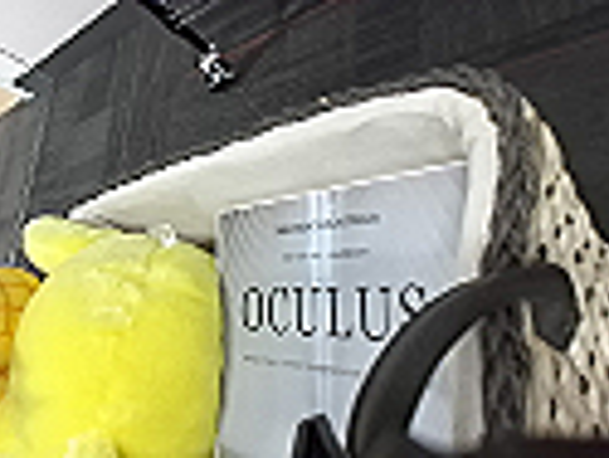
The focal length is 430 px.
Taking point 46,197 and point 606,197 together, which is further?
point 46,197

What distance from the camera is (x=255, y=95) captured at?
38.46 inches

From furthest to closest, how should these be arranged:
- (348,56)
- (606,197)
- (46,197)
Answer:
1. (46,197)
2. (348,56)
3. (606,197)

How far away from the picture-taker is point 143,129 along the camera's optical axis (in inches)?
47.25

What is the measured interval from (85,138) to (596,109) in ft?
4.549

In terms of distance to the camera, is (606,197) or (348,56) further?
(348,56)

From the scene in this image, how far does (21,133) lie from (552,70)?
1.911 meters

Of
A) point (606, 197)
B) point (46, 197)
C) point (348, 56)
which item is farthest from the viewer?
point (46, 197)

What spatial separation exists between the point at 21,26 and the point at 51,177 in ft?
1.742

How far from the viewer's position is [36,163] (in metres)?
1.553

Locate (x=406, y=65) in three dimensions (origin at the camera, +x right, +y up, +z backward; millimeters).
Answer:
(181, 292, -780)

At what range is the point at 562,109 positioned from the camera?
2.037ft

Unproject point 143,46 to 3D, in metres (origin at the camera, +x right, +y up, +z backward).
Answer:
(-0.520, 0.592, -1.335)

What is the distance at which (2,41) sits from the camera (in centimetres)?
144.2

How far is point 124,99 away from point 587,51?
119.5 cm

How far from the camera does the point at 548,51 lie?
25.72 inches

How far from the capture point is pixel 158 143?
1141mm

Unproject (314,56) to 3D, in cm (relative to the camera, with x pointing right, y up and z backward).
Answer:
(1.9, 36.7, -90.9)

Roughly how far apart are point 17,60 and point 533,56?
1.726m

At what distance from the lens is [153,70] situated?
4.120 ft

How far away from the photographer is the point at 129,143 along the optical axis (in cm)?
122.0

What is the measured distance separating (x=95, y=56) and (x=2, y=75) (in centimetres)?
43.3
